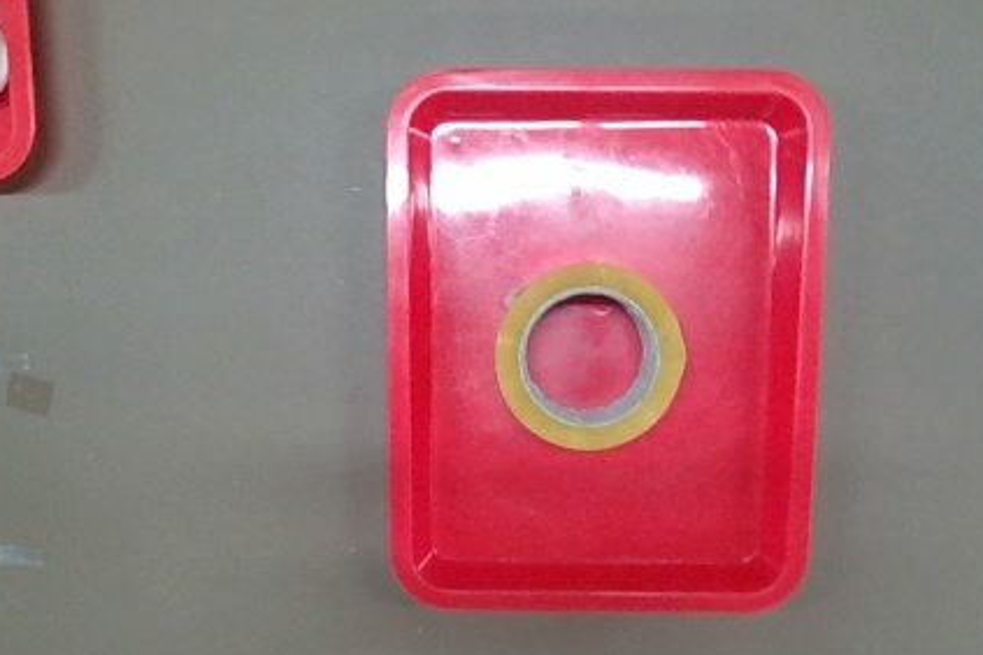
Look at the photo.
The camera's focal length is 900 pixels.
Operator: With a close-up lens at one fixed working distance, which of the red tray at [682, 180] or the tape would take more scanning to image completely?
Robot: the red tray
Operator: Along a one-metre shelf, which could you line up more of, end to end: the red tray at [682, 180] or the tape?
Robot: the tape
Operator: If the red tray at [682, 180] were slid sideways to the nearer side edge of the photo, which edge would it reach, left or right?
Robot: right
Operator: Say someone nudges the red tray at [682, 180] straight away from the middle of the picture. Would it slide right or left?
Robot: right
